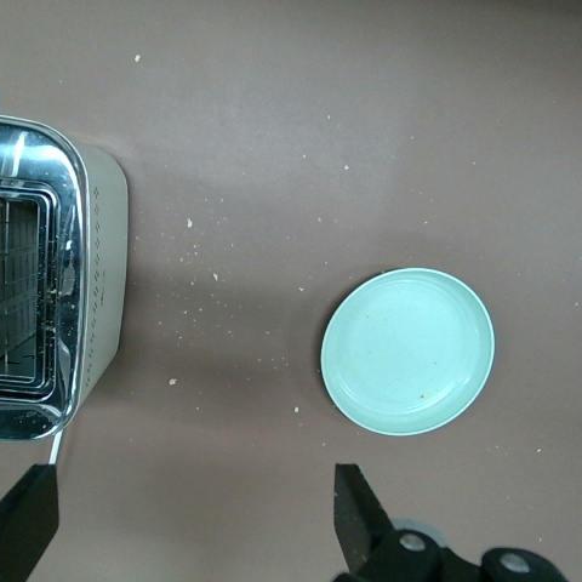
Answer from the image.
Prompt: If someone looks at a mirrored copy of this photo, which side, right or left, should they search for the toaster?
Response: Right.

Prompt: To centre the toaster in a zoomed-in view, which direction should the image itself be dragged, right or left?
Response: Right.

